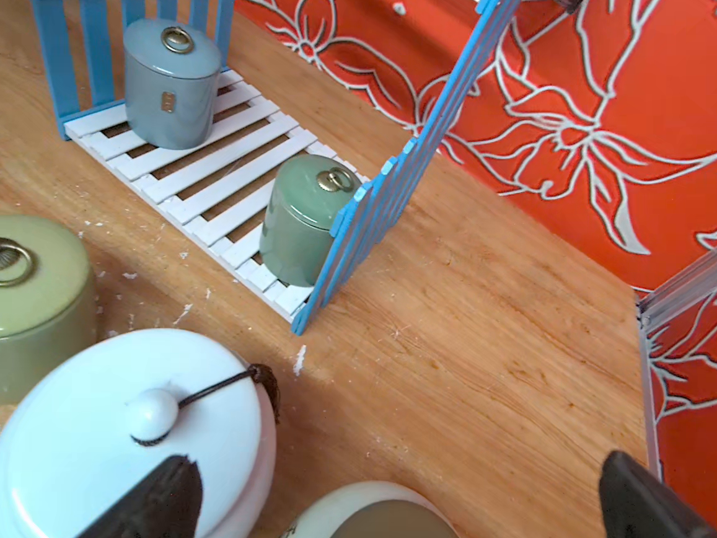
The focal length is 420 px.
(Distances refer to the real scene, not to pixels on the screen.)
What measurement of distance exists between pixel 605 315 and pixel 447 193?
0.912 feet

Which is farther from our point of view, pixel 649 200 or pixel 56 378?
pixel 649 200

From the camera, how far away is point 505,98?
583mm

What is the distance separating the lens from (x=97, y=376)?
0.688ft

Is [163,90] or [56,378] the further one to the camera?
[163,90]

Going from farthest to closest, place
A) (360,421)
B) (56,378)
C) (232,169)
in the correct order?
(232,169), (360,421), (56,378)

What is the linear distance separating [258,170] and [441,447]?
12.70 inches

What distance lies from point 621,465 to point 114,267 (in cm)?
38.2

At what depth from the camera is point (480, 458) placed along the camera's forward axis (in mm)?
381

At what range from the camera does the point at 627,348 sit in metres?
0.543

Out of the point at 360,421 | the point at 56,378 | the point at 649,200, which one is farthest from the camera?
the point at 649,200

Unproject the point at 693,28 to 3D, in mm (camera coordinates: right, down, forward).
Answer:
(395, -264, 438)

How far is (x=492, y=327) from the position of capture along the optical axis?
47.7 cm

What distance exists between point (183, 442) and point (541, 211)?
24.15 inches

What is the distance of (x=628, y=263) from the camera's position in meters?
0.635

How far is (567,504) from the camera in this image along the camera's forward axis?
0.386 m

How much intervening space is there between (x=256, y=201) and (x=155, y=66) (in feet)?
0.459

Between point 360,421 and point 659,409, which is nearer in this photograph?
point 360,421

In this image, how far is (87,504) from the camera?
0.602 feet

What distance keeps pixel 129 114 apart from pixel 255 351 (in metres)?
0.247

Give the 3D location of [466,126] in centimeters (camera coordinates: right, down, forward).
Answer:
(17.4, -21.2, 63.4)

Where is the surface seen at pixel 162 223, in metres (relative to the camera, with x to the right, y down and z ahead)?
(-0.180, -0.041, 0.405)

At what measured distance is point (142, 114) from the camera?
40.2 centimetres
